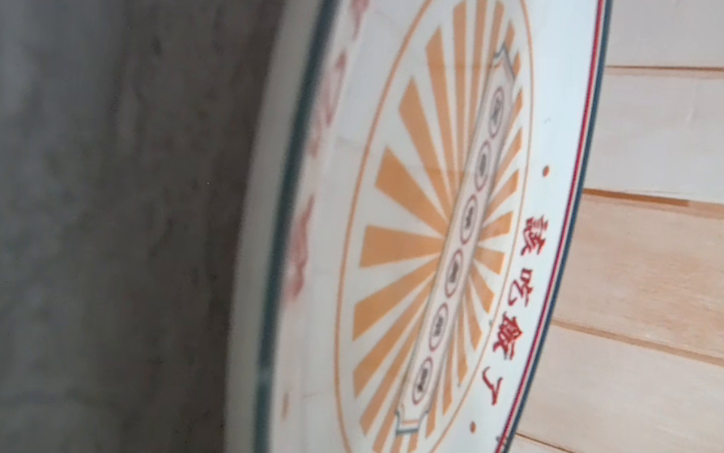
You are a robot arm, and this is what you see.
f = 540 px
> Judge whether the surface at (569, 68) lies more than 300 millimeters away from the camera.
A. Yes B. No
B.
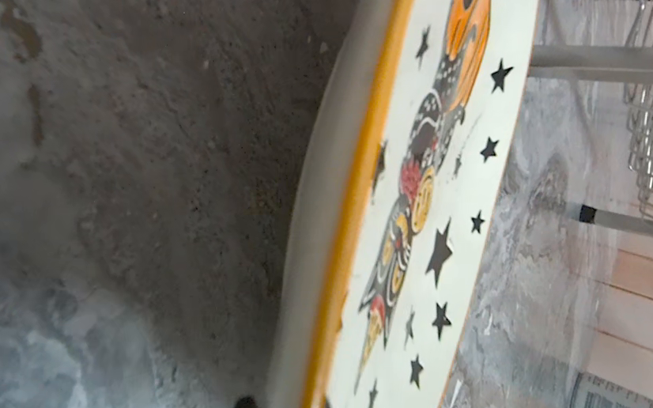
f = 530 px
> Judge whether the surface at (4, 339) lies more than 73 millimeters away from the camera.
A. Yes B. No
A.
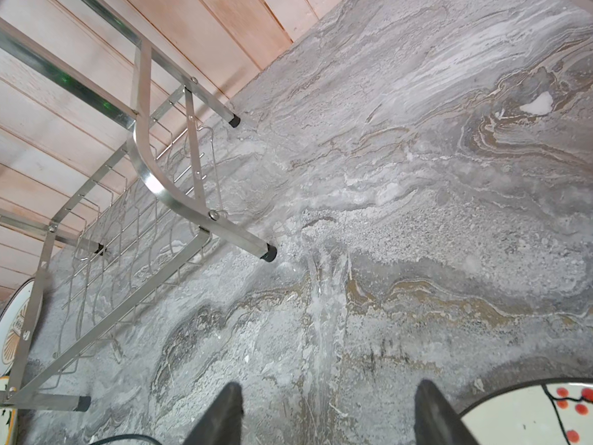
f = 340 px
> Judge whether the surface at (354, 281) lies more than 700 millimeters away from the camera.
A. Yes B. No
B.
